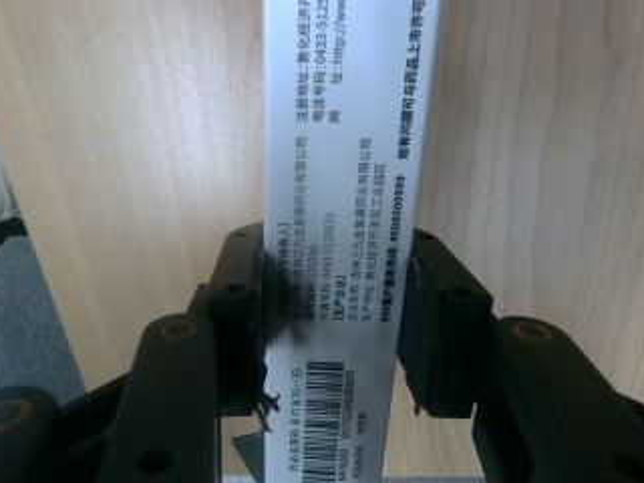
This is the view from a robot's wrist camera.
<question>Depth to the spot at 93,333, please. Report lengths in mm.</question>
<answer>227 millimeters.</answer>
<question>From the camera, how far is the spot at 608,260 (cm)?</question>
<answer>20.0 centimeters.</answer>
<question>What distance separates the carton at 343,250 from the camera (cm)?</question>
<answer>9.0 centimeters.</answer>
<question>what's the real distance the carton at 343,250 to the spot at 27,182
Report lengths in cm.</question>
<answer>17.7 centimeters.</answer>
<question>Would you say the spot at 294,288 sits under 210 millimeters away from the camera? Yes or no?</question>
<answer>Yes.</answer>
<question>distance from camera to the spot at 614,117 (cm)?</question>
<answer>17.6 centimeters.</answer>
